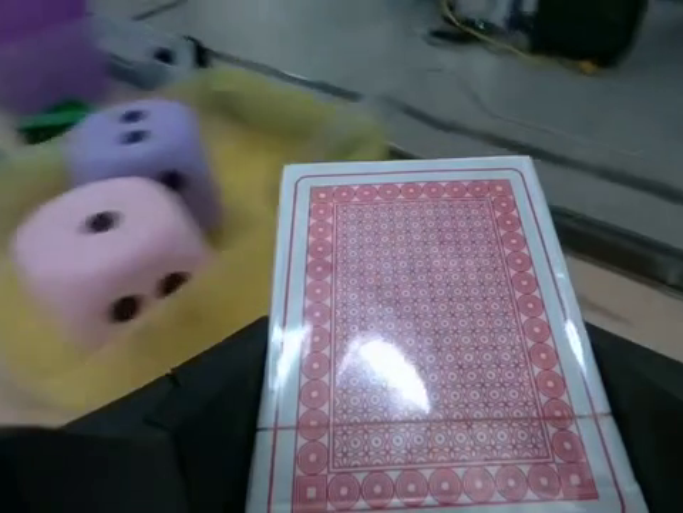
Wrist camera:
range to the surface at (x=360, y=66) (cm) ... 245.8
the surface at (x=360, y=66) distance from the surface at (x=179, y=24) (cm) ... 130.5
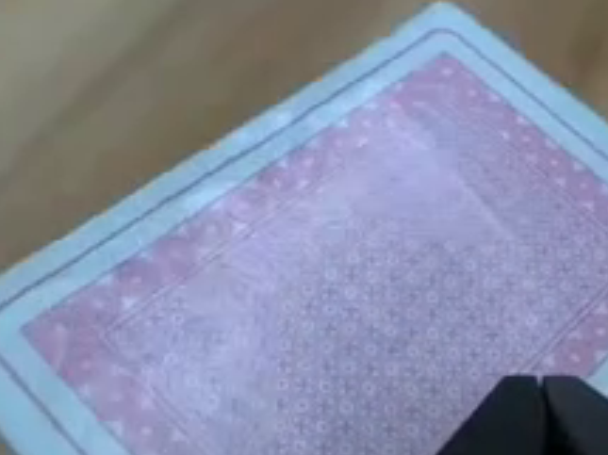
range to the surface at (x=26, y=148) (cm) ... 14.9
the surface at (x=340, y=320) distance from the surface at (x=504, y=368) (cm) ... 2.3
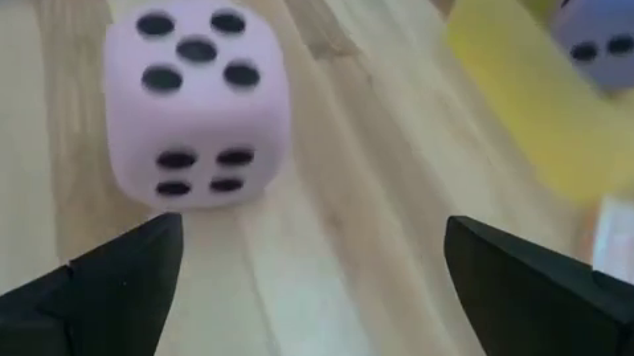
range to the surface at (x=485, y=144) (cm) ... 30.5
the surface at (x=572, y=334) distance from the surface at (x=526, y=66) (cm) ... 25.3
